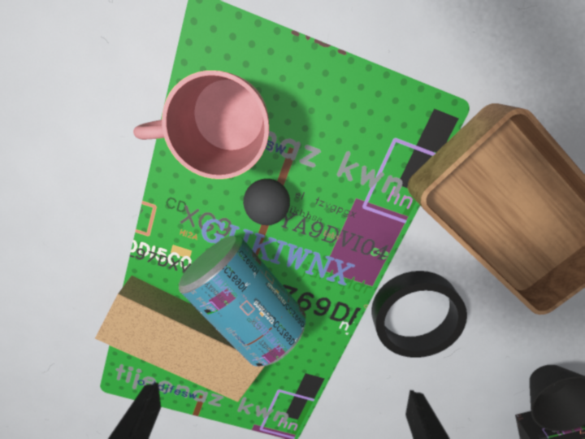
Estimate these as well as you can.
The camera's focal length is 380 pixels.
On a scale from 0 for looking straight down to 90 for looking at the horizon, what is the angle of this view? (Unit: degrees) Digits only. 22
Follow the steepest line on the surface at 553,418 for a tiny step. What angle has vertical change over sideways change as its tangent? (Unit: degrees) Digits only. 63
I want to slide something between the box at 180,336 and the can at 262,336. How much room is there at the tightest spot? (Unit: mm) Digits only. 4
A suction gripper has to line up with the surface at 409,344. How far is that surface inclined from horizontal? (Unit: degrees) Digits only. 90
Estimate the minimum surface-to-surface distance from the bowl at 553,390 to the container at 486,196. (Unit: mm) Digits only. 95
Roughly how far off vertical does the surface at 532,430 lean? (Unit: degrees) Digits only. 0
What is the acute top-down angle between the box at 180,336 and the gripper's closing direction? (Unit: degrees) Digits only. 30
